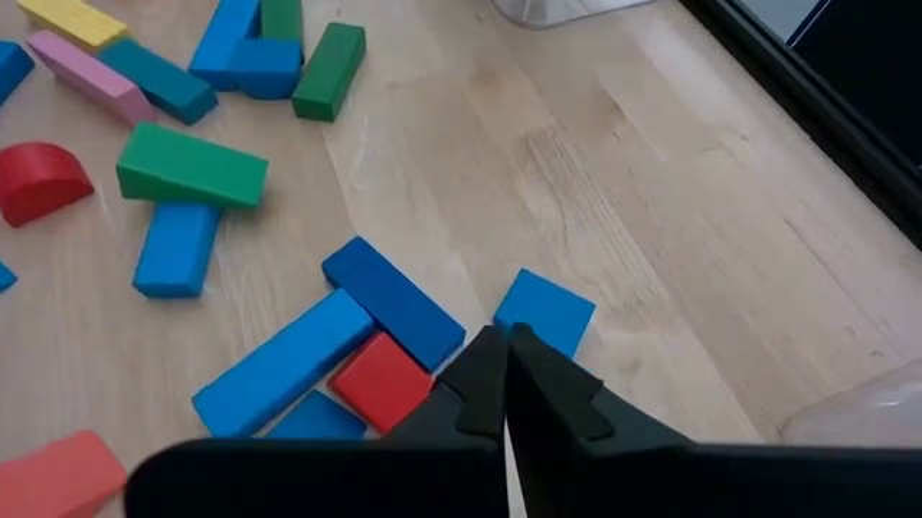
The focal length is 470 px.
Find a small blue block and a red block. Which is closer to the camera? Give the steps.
Small blue block: at (542, 304), depth ≈ 21.0 cm
Red block: at (382, 383), depth ≈ 18.7 cm
Comparison: 18.7 < 21.0
Answer: red block
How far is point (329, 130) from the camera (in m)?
0.276
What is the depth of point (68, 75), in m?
0.260
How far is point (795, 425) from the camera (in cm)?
21.2
